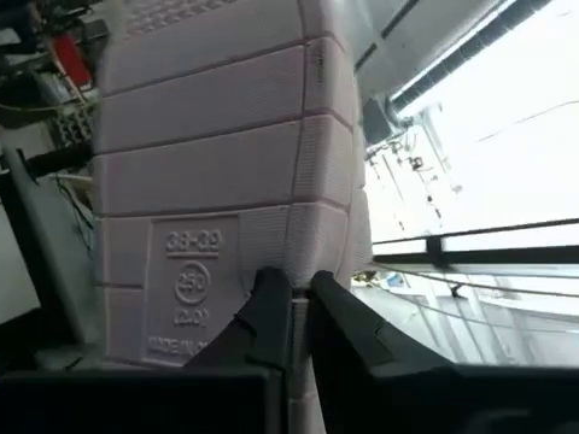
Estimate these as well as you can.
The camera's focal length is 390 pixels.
Depth-wise, the sole at pixel <287, 259> or the surface at <393, 352>: which comes first?
=> the surface at <393, 352>
Report the depth value at the surface at <554, 68>.
=> 190.2cm
Work out whether the surface at <458, 146> or the surface at <293, 127> is the more distant one.
=> the surface at <458, 146>
Given the surface at <162, 198> and the surface at <3, 87>, return the one farther from the camera.
=> the surface at <3, 87>
Depth reading at the surface at <407, 182>?
=> 298.9cm
Compute the norm of the vector from the sole at pixel <287, 259> to the surface at <293, 127>.
=> 3.8cm
